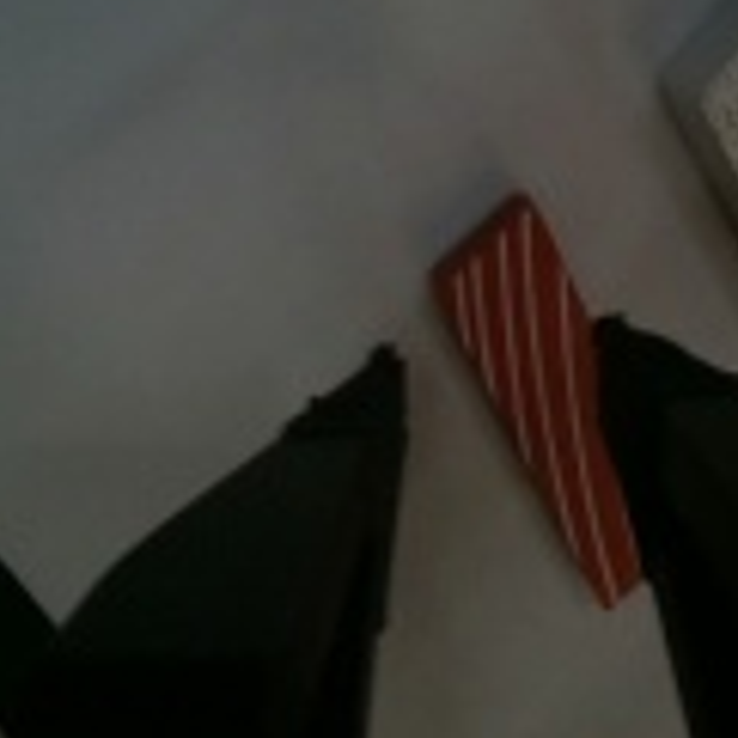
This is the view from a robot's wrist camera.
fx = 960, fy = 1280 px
From the lens, the point at (594,649) is about 0.235 metres away.
From the lens, the point at (460,704) is about 0.237 metres away.
From the lens, the point at (51,588) is about 0.219 metres away.
From the lens, the point at (423,64) is about 0.188 metres away.
From the lens, the point at (112,472) is about 0.211 metres away.
From the lens, the point at (490,710) is about 0.238 metres away.
The range from the camera to the point at (570,216) is 0.199 metres.
Measured in 3D, the distance from the point at (51,588) to the point at (460,704) is 0.095 metres.
